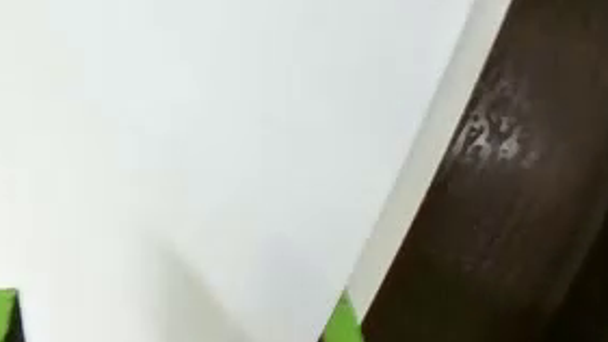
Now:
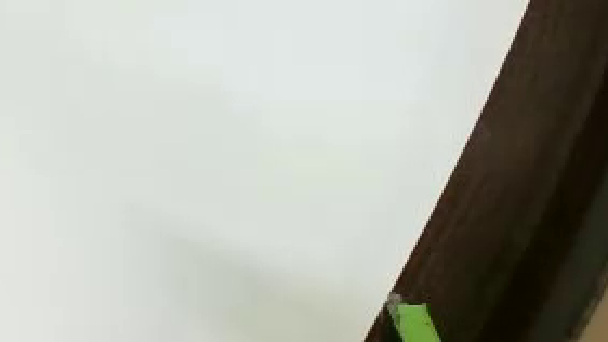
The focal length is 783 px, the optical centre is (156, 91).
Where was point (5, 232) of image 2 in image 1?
[29, 233]
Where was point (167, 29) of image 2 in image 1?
[198, 15]
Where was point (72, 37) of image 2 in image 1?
[99, 25]
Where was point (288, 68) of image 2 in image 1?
[327, 56]
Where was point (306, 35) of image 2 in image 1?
[346, 20]
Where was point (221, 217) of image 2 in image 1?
[254, 220]
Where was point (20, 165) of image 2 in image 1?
[45, 161]
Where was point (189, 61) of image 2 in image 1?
[221, 50]
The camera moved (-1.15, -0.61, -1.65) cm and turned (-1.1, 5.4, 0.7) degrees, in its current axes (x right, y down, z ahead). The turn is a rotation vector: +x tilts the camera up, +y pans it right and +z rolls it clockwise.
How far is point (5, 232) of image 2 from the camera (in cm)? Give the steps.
Match in image 1: (29, 233)
Lens distortion: small
Corrected for the turn = (29, 233) rotated by (1.1, -5.4, -0.7) degrees = (-46, 222)
Shift in x = -46 − 5 = -51 px
Pixels from centre = -46 − 156 = -202 px
Depth = (focal length × move right − pixels from centre × move ahead) / shift = (783 × (-1.15) − (-202) × (-1.65)) / (-51) = (-900.45 − 333.3) / (-51) = -1233.75 / (-51) = 24.2 cm
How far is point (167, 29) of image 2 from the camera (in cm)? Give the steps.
Match in image 1: (198, 15)
Lens distortion: small
Corrected for the turn = (198, 15) rotated by (1.1, -5.4, -0.7) degrees = (123, 0)
Shift in x = 123 − 167 = -44 px
Pixels from centre = 123 − 156 = -33 px
Depth = (focal length × move right − pixels from centre × move ahead) / shift = (783 × (-1.15) − (-33) × (-1.65)) / (-44) = (-900.45 − 54.45) / (-44) = -954.9 / (-44) = 21.7 cm
